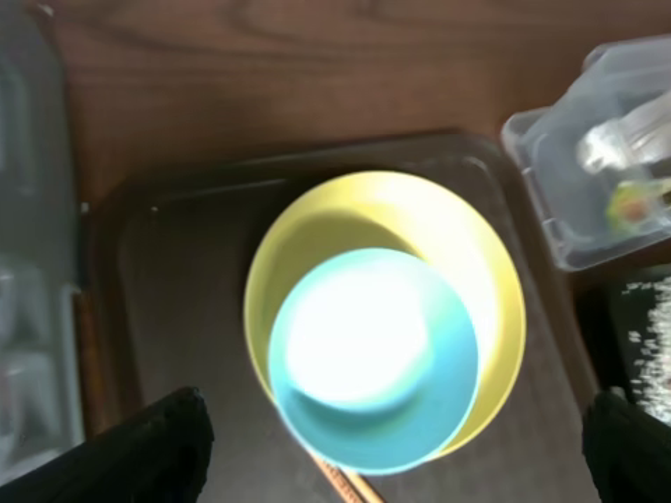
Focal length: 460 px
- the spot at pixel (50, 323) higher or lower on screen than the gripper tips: higher
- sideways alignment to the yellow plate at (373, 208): left: 1.7cm
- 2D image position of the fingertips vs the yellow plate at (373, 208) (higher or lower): lower
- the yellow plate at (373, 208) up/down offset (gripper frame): down: 4.1cm
